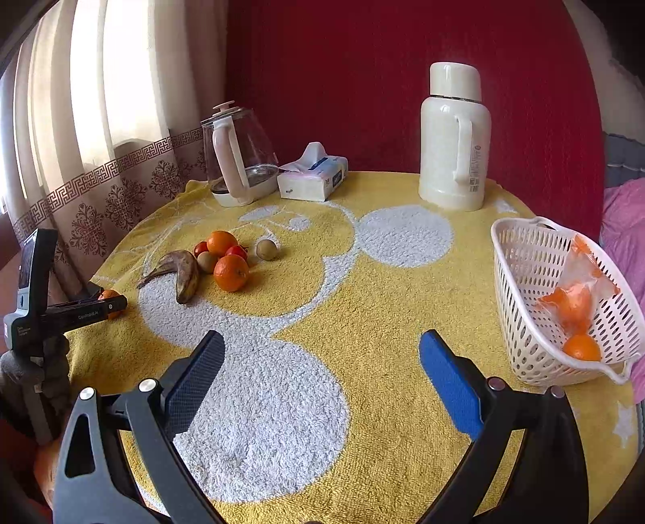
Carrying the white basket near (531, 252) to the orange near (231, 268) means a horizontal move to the left in the frame.
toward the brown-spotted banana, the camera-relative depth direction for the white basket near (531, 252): farther
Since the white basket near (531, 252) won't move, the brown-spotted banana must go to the right in the image to meet it.
